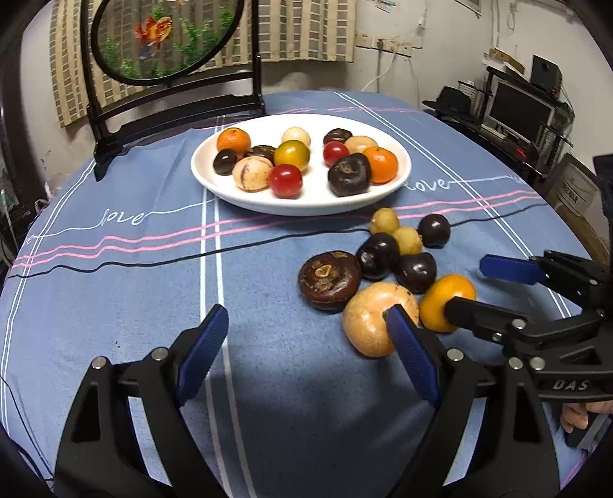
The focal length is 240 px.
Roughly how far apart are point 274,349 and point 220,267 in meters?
0.077

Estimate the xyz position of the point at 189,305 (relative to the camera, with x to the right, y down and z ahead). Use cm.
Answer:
(-8.3, 4.4, 14.8)

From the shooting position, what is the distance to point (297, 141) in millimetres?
238

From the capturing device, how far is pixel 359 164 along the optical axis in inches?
8.53

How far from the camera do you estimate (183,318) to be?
14.1 cm

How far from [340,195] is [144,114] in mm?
1137

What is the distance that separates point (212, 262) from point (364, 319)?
123 millimetres

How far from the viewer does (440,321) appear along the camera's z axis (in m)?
0.127

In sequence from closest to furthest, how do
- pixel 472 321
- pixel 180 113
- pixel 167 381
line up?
pixel 167 381
pixel 472 321
pixel 180 113

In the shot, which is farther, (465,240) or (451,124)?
(451,124)

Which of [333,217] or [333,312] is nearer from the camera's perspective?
[333,312]

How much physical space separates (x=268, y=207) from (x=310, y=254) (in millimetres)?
49

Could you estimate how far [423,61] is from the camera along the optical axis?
921mm

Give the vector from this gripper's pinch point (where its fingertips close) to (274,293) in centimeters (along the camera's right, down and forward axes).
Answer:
(-2.2, 0.0, 3.0)

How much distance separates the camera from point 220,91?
861 millimetres

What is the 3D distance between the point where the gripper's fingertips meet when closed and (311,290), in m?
0.014

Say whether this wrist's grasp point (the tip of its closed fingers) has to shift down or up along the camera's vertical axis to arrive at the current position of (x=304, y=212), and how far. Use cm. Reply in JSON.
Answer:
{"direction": "up", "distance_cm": 5.8}

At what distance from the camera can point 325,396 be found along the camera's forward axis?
0.363 ft

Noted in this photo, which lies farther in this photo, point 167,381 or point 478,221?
point 478,221

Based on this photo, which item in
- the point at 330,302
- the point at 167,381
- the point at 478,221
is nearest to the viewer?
the point at 167,381

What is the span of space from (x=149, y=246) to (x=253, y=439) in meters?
0.180

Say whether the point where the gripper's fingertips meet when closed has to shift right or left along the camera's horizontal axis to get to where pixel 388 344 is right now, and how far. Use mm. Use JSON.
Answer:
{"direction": "right", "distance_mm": 45}

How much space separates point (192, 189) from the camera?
0.246 m

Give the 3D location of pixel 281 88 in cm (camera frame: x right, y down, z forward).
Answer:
(-11.9, -72.4, 93.4)

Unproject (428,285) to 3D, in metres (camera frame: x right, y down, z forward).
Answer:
(0.087, 0.031, 0.151)

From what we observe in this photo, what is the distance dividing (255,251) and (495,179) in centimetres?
36.9

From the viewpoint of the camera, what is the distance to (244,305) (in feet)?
0.501
